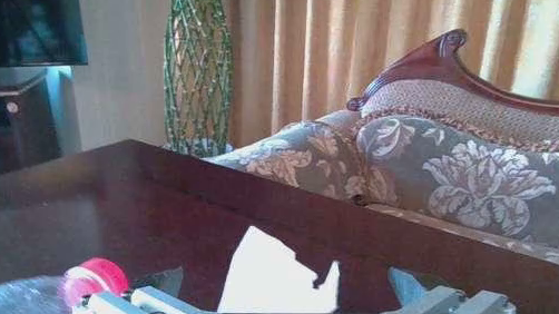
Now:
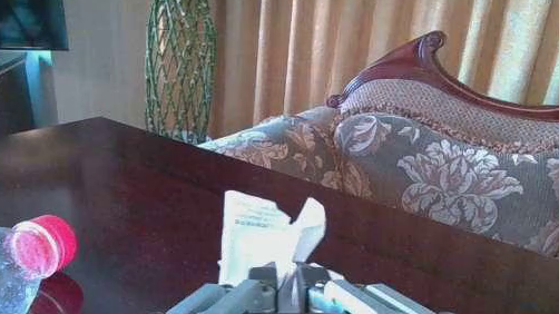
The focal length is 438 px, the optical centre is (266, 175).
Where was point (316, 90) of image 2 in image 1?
[334, 93]
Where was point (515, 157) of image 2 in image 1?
[545, 156]
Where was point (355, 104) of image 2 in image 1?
[376, 106]
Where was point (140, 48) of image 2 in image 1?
[158, 58]
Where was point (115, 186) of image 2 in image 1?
[154, 216]
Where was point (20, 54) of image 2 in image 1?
[41, 70]
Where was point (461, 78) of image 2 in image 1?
[483, 76]
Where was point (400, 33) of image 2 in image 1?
[418, 33]
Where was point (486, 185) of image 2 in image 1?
[516, 185]
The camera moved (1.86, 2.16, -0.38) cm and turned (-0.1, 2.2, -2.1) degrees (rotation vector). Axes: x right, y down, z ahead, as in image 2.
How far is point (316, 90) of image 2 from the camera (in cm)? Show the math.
In image 1: (334, 93)
Lens distortion: small
Corrected for the turn = (334, 93) rotated by (0.1, -2.2, 2.1) degrees = (320, 95)
Disparity in y = 95 - 90 = 5 px, too small to triangulate
Depth ≈ 232.6 cm
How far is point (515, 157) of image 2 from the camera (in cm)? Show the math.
In image 1: (545, 156)
Lens distortion: small
Corrected for the turn = (545, 156) rotated by (0.1, -2.2, 2.1) degrees = (522, 165)
Disparity in y = 165 - 157 = 8 px, too small to triangulate
Depth ≈ 114.3 cm
